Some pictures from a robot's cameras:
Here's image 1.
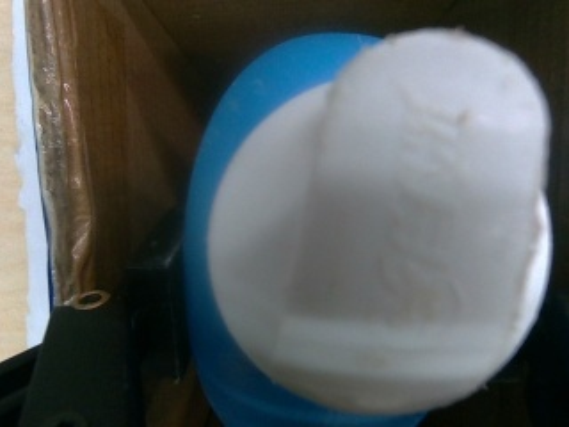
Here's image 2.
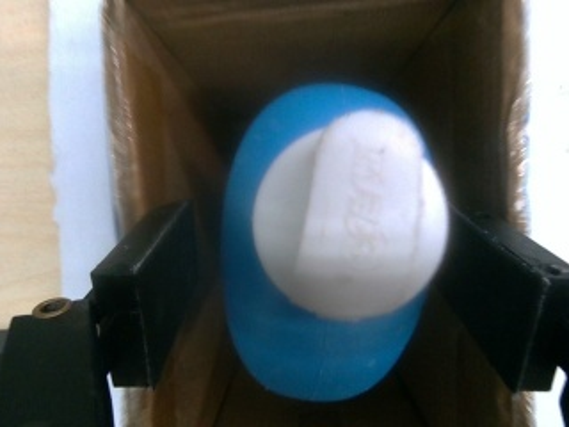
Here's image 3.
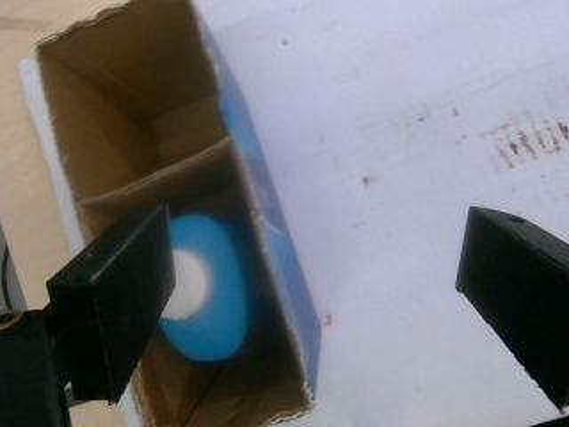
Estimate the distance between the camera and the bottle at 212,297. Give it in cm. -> I'd say 20.7 cm.
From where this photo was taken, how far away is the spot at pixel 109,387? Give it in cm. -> It's 7.2 cm away.
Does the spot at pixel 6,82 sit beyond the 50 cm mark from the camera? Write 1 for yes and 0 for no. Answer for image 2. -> 0
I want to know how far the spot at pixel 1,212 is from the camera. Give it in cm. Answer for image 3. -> Somewhere near 39.4 cm.
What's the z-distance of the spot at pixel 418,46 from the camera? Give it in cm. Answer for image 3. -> About 36.2 cm from the camera.
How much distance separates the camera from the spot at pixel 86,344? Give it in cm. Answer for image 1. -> Around 6.2 cm.
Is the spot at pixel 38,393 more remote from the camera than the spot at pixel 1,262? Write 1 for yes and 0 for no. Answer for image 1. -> 0
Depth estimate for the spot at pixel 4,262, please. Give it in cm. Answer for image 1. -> About 22.9 cm from the camera.
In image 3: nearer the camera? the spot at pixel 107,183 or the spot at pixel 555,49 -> The spot at pixel 107,183 is nearer.
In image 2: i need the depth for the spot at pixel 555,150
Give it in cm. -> Around 24.9 cm.
